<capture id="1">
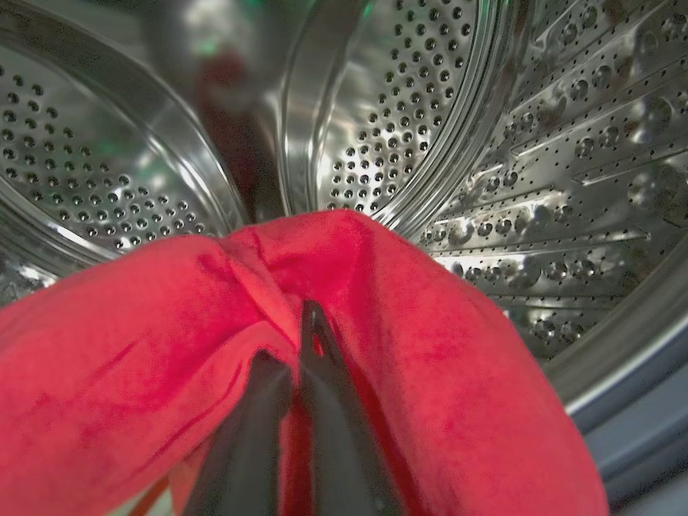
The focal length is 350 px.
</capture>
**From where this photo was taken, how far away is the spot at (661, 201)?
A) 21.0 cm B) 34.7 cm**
A) 21.0 cm

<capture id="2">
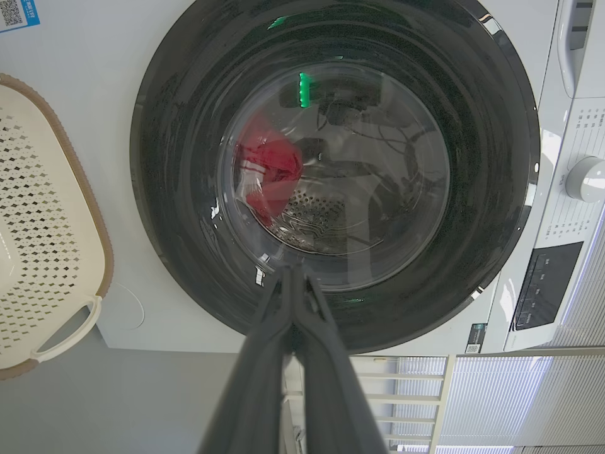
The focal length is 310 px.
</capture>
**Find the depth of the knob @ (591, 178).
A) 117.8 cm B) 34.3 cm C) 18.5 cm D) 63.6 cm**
B) 34.3 cm

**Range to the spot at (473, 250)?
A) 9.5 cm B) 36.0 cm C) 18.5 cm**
B) 36.0 cm

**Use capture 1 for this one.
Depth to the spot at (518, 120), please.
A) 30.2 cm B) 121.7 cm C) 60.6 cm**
A) 30.2 cm

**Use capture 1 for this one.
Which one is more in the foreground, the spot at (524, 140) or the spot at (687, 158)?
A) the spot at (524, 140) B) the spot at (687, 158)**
B) the spot at (687, 158)

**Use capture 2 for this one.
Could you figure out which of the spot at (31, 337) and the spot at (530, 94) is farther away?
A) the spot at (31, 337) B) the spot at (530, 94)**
A) the spot at (31, 337)

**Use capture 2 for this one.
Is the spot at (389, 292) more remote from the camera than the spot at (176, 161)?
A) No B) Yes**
B) Yes

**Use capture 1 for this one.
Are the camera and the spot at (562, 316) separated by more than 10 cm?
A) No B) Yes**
B) Yes

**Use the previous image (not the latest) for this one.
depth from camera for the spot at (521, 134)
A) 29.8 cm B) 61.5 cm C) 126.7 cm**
A) 29.8 cm

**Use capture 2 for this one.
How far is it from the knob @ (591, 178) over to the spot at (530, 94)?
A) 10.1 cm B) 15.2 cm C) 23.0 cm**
B) 15.2 cm

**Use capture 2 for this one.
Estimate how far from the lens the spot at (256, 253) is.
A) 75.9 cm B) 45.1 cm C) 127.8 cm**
B) 45.1 cm

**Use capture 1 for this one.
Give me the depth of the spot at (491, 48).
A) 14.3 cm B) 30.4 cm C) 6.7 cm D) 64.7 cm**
B) 30.4 cm

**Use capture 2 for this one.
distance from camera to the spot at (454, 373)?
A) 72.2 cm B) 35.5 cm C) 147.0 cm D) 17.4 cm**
C) 147.0 cm

